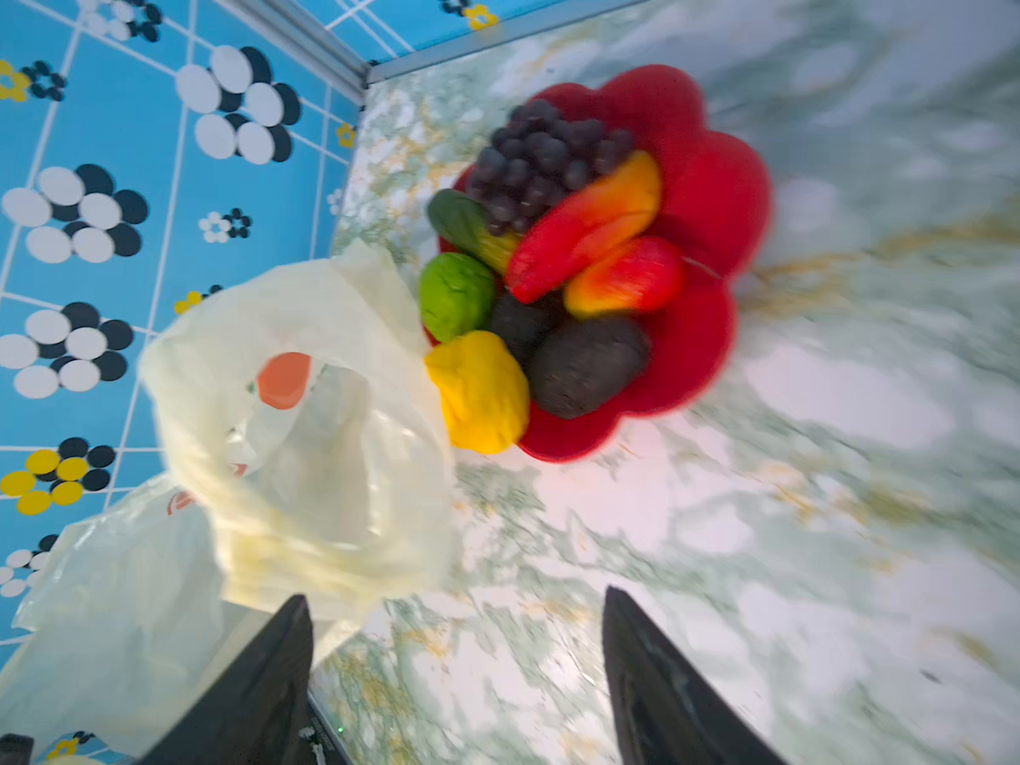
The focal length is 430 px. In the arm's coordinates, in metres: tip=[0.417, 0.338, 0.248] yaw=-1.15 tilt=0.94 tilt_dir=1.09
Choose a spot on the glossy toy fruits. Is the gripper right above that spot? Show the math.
Glossy toy fruits: at (584, 225)
Where the gripper would land: (692, 523)
Error right in the image ~ -0.029 m
Error up in the image ~ 0.175 m
Image right, in the arm's axes = (cos(yaw), sin(yaw)) = (cos(-1.15), sin(-1.15)) = (0.408, -0.913)
Image up, in the arm's axes = (-sin(yaw), cos(yaw)) = (0.913, 0.408)
Move = error right * image right + error up * image up = -0.029 * (0.408, -0.913) + 0.175 * (0.913, 0.408) = (0.148, 0.098) m
Goal = tip + move = (0.417, 0.338) + (0.148, 0.098) = (0.565, 0.436) m
Length of the move = sqrt(0.148**2 + 0.098**2) = 0.178 m
Lined up (within 0.02 m)? 0.178 >= 0.02, so no
